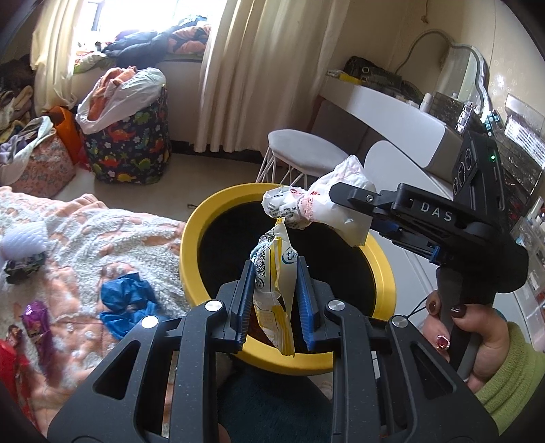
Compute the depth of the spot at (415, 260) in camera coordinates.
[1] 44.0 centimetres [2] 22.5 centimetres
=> 1
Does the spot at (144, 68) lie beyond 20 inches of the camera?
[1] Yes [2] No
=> 1
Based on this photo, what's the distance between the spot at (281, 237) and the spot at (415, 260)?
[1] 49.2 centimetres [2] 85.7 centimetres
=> 1
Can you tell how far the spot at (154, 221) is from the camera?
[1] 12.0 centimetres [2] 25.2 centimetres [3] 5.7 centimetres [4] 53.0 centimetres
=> 2
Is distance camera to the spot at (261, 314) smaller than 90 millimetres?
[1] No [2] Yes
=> 1
